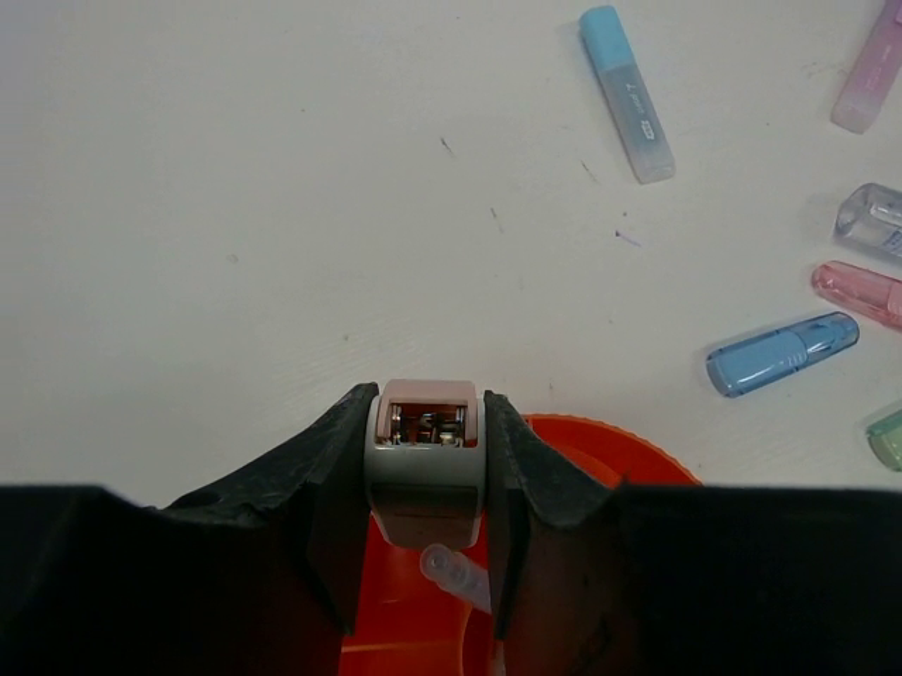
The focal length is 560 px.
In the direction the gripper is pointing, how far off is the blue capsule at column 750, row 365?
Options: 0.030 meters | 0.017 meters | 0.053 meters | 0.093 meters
0.093 meters
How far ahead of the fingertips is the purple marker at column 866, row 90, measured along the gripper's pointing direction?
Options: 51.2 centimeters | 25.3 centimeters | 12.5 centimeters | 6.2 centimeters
25.3 centimeters
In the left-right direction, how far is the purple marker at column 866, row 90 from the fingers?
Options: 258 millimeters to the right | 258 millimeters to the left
258 millimeters to the right
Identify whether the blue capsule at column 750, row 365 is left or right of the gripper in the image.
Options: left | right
right
